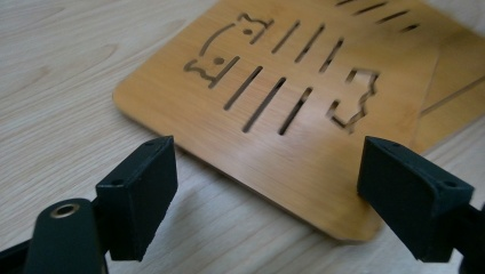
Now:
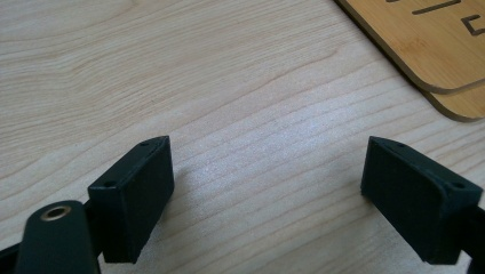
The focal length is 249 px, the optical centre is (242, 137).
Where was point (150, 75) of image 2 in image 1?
[60, 157]
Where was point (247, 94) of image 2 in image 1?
hidden
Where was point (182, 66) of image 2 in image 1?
[97, 142]
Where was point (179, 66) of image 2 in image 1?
[93, 142]
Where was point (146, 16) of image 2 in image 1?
[58, 85]
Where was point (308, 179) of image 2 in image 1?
[232, 259]
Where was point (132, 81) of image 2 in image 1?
[38, 167]
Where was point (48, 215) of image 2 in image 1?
on the gripper
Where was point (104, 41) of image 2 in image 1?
[7, 121]
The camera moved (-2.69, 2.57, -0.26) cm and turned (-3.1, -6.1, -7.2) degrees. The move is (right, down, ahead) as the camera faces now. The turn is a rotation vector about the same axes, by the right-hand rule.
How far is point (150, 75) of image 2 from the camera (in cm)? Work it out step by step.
Same point in image 1: (60, 157)
Lens distortion: small
With the camera's turn undone = (60, 157) rotated by (3.1, 6.1, 7.2) degrees = (98, 123)
Shift in x = 98 - 150 = -52 px
Pixels from centre = 98 - 242 = -144 px
Depth = (focal length * move right - pixels from centre * move ahead) / shift = (249 * (-2.69) - (-144) * (-0.26)) / (-52) = (-669.81 - 37.44) / (-52) = -707.25 / (-52) = 13.6 cm
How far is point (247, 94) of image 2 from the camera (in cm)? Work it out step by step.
Same point in image 1: hidden, so can't triangulate
Estimated depth: about 12.6 cm
